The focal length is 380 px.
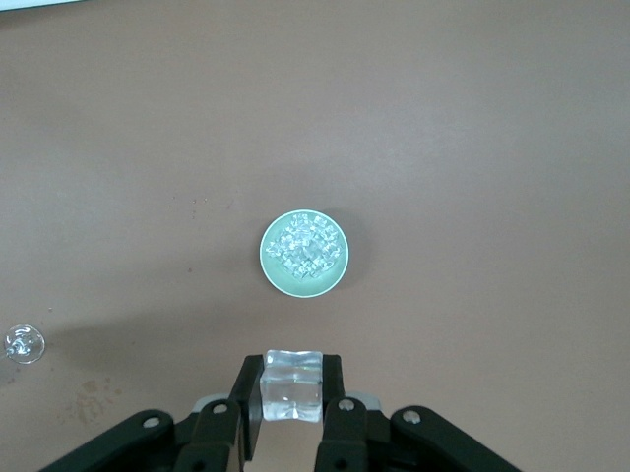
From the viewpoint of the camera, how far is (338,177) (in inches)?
24.18

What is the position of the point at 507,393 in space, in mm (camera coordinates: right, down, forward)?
(325, 268, 646)

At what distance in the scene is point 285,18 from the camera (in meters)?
0.59

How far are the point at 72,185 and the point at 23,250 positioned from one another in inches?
5.63

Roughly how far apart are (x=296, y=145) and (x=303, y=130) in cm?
2.6

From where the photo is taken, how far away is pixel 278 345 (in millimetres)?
646

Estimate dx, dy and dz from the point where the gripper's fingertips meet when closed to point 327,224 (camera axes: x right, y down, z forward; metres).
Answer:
(0.026, -0.080, 0.423)

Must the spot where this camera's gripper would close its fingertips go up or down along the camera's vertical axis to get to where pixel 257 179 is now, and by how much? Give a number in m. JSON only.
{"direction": "up", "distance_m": 0.154}

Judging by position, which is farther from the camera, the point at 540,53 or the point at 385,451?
the point at 540,53

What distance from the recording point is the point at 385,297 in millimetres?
633

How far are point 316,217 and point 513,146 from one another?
1.098ft

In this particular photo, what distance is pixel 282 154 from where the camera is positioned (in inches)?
24.12

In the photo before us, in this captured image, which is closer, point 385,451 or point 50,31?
point 385,451

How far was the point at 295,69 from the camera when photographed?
0.60 metres

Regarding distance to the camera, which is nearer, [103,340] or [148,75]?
[148,75]

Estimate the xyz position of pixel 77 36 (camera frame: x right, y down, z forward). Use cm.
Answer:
(-38.3, -32.0, 60.1)

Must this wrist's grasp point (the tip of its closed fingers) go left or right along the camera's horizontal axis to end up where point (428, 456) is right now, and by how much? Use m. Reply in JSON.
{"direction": "right", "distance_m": 0.039}

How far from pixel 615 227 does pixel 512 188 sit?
7.16 inches

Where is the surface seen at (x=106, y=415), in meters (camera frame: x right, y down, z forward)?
(-0.372, 0.315, 0.667)

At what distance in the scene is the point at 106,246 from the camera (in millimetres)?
635

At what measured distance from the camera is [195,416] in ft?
0.40

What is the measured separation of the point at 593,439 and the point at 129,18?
104.1 centimetres

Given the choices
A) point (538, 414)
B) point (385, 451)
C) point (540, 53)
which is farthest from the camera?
point (538, 414)

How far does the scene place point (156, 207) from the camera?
2.056 ft

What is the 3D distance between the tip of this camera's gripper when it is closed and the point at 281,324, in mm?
489

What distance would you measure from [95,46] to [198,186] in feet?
0.90

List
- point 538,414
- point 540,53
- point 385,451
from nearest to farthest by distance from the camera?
point 385,451 < point 540,53 < point 538,414
